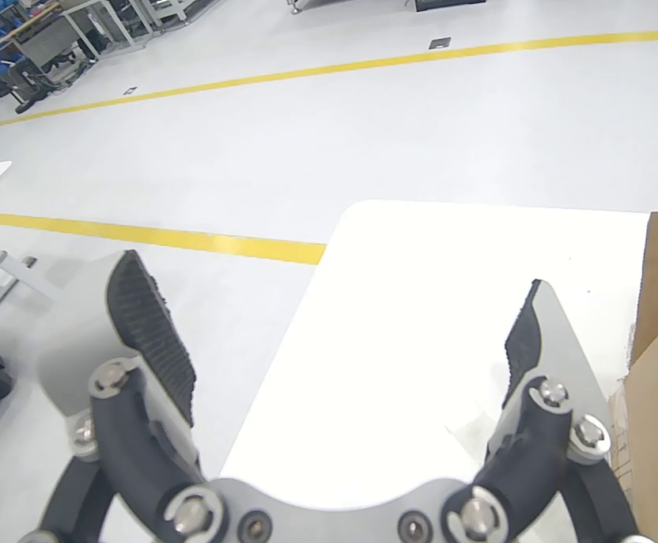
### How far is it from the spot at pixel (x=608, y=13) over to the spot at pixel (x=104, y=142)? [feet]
10.9

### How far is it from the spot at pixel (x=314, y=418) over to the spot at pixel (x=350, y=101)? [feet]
6.3

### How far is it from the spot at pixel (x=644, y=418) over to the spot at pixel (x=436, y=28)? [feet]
8.6

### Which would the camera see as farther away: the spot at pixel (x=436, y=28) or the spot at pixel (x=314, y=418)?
spot at pixel (x=436, y=28)

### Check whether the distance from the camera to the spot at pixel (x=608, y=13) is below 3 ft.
no

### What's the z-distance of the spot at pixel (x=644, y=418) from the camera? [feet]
0.7

